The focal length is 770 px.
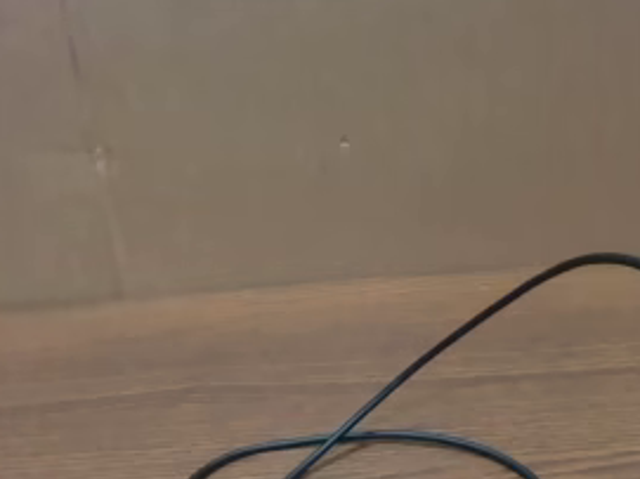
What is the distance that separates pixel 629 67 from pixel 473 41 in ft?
0.395

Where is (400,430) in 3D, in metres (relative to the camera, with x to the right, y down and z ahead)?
(0.046, 0.108, 0.425)

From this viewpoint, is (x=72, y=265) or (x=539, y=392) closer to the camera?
(x=539, y=392)

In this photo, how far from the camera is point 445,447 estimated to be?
0.410m

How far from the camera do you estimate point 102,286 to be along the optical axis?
647 mm

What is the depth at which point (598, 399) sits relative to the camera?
0.437 metres

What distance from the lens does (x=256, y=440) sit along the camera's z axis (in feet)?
1.418

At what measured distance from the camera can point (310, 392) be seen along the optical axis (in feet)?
1.562

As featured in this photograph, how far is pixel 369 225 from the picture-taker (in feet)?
2.048

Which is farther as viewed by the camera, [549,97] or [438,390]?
[549,97]

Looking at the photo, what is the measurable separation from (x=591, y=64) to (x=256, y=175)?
26.9 cm

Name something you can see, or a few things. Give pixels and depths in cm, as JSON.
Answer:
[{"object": "brown wall", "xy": [312, 74], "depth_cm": 58.6}]

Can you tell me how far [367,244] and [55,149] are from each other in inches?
10.01

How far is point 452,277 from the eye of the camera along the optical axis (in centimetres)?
62.3

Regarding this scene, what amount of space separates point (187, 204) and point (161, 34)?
0.423 feet

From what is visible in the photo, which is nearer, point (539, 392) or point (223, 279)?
point (539, 392)

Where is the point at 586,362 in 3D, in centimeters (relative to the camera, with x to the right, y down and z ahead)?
(17.1, 7.9, 47.8)

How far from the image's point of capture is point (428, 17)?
57.1 centimetres
